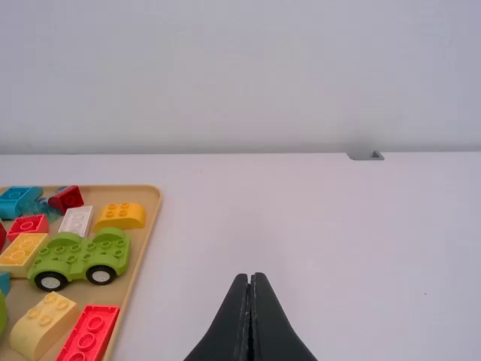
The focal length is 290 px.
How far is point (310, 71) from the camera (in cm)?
51.9
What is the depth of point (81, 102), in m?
0.526
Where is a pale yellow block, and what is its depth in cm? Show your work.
Position in the image: (44, 327)
Endpoints: (28, 311), (58, 339)
Size in pixels = √((58 - 28)² + (339 - 311)²) = 41 px
Real size ≈ 3.7 cm
Depth = focal length × real size / size in pixels = 290 × 3.7 / 41 = 26.2 cm
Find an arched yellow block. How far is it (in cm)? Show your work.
Position in the image: (122, 216)
Endpoints: (97, 217), (145, 214)
Size in pixels = √((145 - 97)² + (217 - 214)²) = 48 px
Real size ≈ 6.0 cm
Depth = focal length × real size / size in pixels = 290 × 6.0 / 48 = 36.2 cm
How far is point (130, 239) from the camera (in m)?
0.344
